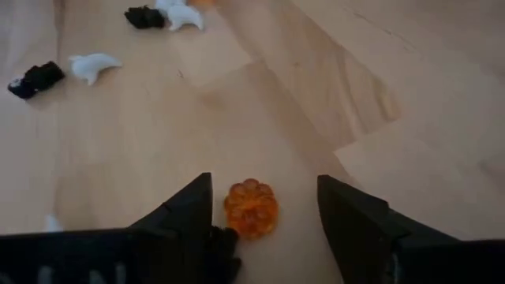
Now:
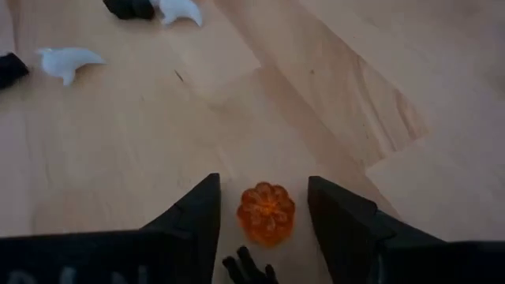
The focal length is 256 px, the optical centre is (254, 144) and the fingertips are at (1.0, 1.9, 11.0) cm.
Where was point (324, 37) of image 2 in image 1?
[310, 32]
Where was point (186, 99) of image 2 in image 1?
[184, 94]
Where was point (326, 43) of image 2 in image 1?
[311, 38]
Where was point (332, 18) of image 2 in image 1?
[320, 15]
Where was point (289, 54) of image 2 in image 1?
[276, 50]
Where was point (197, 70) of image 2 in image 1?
[195, 68]
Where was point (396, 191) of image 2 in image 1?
[366, 172]
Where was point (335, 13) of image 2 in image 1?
[324, 10]
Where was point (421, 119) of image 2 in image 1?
[398, 104]
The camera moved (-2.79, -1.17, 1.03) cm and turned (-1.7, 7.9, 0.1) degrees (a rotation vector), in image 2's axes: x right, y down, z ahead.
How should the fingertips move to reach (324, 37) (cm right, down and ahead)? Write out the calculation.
Match in image 1: (310, 32)
Lens distortion: small
Without the rotation = (310, 32) rotated by (1.7, -7.9, -0.1) degrees = (274, 25)
Shift in x = 274 − 324 = -50 px
Pixels from centre = 274 − 254 = 20 px
Depth = (focal length × move right − pixels from centre × move ahead) / shift = (256 × (-2.79) − 20 × 1.03) / (-50) = (-714.24 − 20.6) / (-50) = -734.84 / (-50) = 14.7 cm
Right of the camera = (x − centre x) × depth / focal length = (324 − 254) × 14.7 / 256 = 4.0 cm
Down from the camera = (y − centre y) × depth / focal length = (37 − 144) × 14.7 / 256 = -6.1 cm
From the fingertips = (right, down, depth) − fingertips = (4.0, -6.1, 14.7) − (1.0, 1.9, 11.0) = (3.0, -8.0, 3.7) cm
Between the fingers? no
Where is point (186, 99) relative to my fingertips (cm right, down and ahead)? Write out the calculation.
Match in image 1: (184, 94)
Lens distortion: small
Without the rotation = (184, 94) rotated by (1.7, -7.9, -0.1) degrees = (144, 84)
Shift in x = 144 − 186 = -42 px
Pixels from centre = 144 − 254 = -110 px
Depth = (focal length × move right − pixels from centre × move ahead) / shift = (256 × (-2.79) − (-110) × 1.03) / (-42) = (-714.24 − (-113.3)) / (-42) = -600.94 / (-42) = 14.3 cm
Right of the camera = (x − centre x) × depth / focal length = (186 − 254) × 14.3 / 256 = -3.8 cm
Down from the camera = (y − centre y) × depth / focal length = (99 − 144) × 14.3 / 256 = -2.5 cm
From the fingertips = (right, down, depth) − fingertips = (-3.8, -2.5, 14.3) − (1.0, 1.9, 11.0) = (-4.8, -4.4, 3.3) cm
Between the fingers? no
